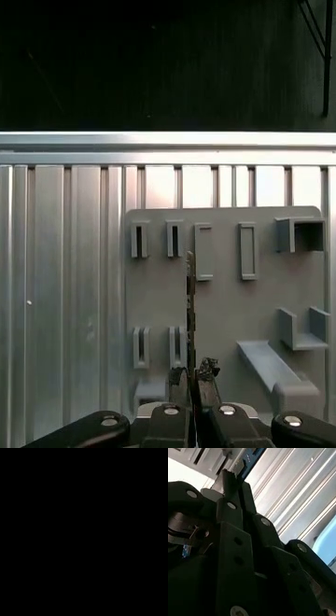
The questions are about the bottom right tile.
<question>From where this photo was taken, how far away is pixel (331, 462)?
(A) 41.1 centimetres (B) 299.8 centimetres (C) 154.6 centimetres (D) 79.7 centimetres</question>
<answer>(A) 41.1 centimetres</answer>
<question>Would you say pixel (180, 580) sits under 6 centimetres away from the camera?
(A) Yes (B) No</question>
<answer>(B) No</answer>
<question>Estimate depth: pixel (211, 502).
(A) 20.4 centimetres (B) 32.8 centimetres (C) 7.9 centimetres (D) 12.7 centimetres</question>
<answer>(D) 12.7 centimetres</answer>
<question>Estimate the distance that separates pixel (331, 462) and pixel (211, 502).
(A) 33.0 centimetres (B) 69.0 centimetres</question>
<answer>(A) 33.0 centimetres</answer>
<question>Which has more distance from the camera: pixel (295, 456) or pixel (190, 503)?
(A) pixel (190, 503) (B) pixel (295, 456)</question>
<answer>(B) pixel (295, 456)</answer>
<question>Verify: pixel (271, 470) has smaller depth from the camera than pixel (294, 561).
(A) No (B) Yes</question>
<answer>(A) No</answer>
